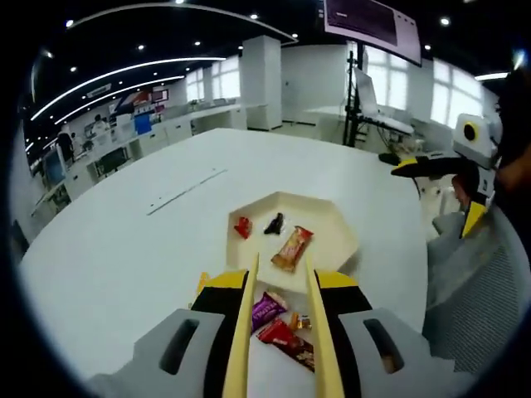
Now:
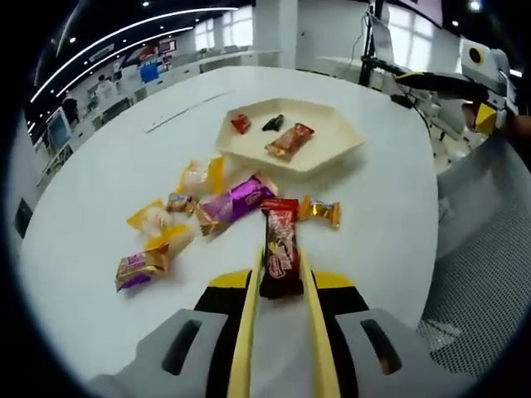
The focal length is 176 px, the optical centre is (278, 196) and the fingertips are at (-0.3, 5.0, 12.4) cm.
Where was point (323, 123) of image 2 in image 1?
[322, 219]
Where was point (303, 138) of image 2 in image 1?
[304, 243]
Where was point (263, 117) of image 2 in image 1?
[263, 215]
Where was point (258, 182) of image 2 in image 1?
[271, 301]
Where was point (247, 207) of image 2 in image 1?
[264, 322]
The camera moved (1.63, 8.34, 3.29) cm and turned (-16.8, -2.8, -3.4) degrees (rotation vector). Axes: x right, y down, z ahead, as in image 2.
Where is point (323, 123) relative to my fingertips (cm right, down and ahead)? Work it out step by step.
Same point in image 1: (322, 219)
Lens distortion: too large to triangulate
Depth by eye ≈ 29.1 cm
Right of the camera ≈ 8.2 cm
Down from the camera ≈ -13.3 cm
Offset = (right, down, depth) - fingertips = (8.2, -13.3, 29.1) - (-0.3, 5.0, 12.4) = (8.5, -18.3, 16.7) cm
Is that point where the fingertips would close? no
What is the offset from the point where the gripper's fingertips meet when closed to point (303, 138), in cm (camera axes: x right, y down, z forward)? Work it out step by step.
Same point in image 1: (304, 243)
Lens distortion: too large to triangulate
Depth by eye ≈ 24.2 cm
Right of the camera ≈ 3.6 cm
Down from the camera ≈ -8.4 cm
Offset = (right, down, depth) - fingertips = (3.6, -8.4, 24.2) - (-0.3, 5.0, 12.4) = (3.9, -13.4, 11.8) cm
Is that point where the fingertips would close? no
